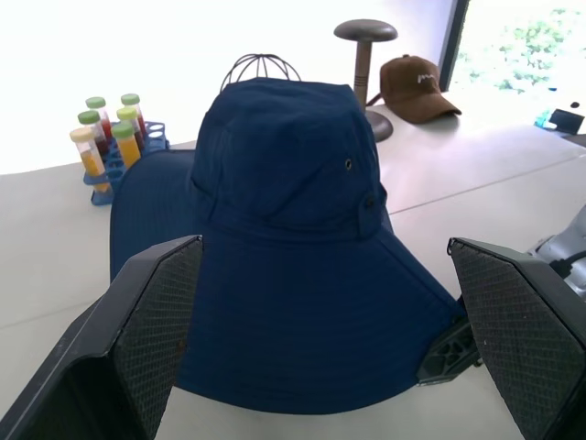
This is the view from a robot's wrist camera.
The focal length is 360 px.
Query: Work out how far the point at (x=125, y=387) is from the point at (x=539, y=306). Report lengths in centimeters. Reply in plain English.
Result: The distance separating the point at (x=125, y=387) and the point at (x=539, y=306) is roughly 7.6 cm.
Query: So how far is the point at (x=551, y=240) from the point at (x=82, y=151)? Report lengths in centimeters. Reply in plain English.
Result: Going straight from the point at (x=551, y=240) to the point at (x=82, y=151) covers 58.6 cm.
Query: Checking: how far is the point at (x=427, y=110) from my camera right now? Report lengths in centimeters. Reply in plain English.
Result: The camera is separated from the point at (x=427, y=110) by 74.8 cm.
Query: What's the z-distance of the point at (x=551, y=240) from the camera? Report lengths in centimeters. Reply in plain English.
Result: From the lens, the point at (x=551, y=240) is about 29.1 cm away.
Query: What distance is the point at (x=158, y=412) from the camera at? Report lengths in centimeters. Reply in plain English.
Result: The point at (x=158, y=412) appears at a camera distance of 7.0 cm.
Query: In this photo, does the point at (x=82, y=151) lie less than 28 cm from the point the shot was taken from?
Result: no
